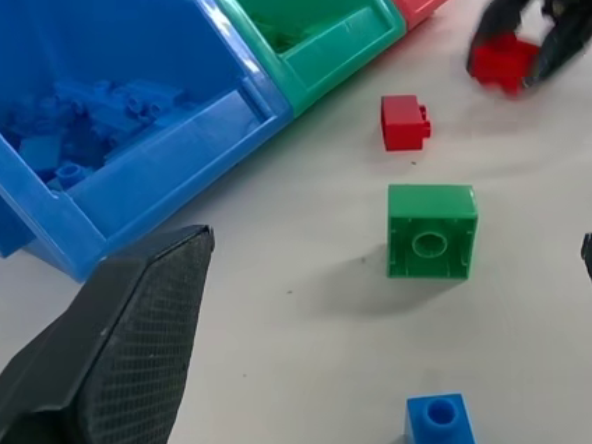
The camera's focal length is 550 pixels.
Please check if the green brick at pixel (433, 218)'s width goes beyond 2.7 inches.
no
